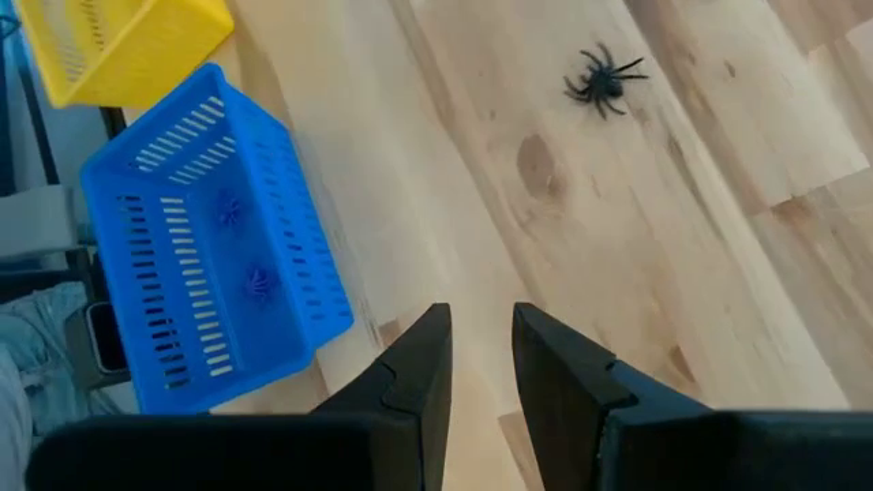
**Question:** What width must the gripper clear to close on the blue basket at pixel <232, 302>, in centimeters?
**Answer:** 11.5 cm

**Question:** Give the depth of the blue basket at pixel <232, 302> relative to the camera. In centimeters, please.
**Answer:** 27.6 cm

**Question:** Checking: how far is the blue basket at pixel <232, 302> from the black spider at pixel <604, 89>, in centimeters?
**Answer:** 24.4 cm

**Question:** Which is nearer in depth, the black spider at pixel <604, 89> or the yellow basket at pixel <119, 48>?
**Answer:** the black spider

